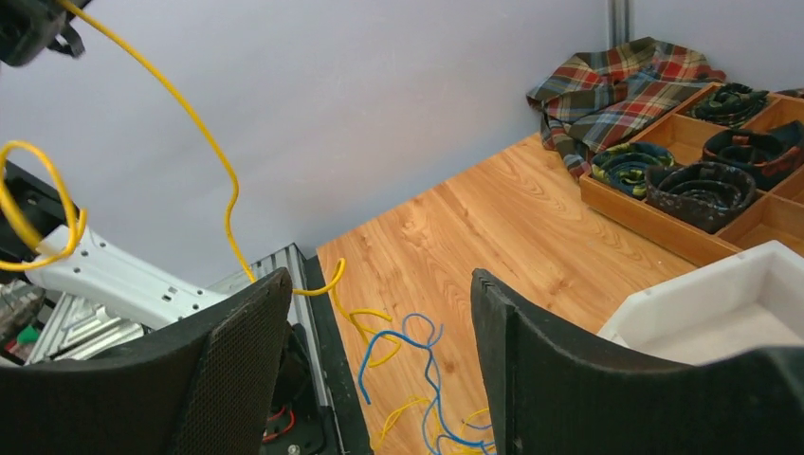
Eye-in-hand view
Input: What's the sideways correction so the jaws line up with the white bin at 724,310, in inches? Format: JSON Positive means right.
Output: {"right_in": 13.2}
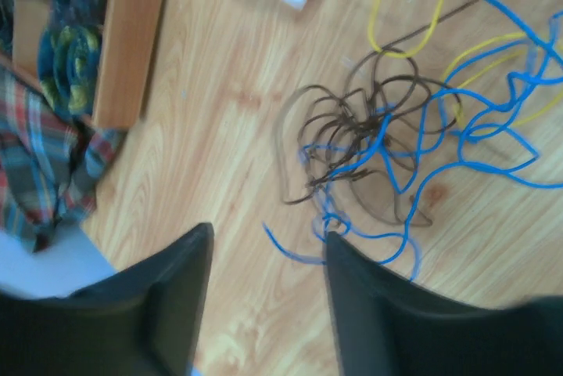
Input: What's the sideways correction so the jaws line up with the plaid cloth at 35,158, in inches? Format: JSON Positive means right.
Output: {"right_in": -12.3}
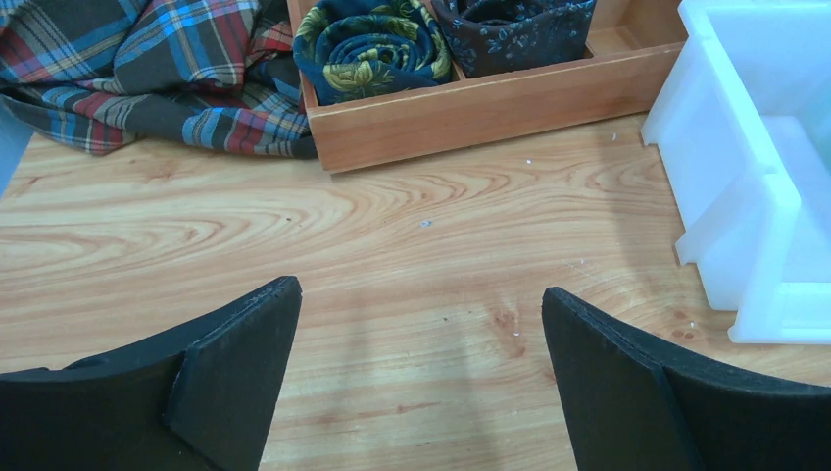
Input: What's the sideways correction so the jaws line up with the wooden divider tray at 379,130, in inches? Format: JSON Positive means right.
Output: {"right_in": -1.1}
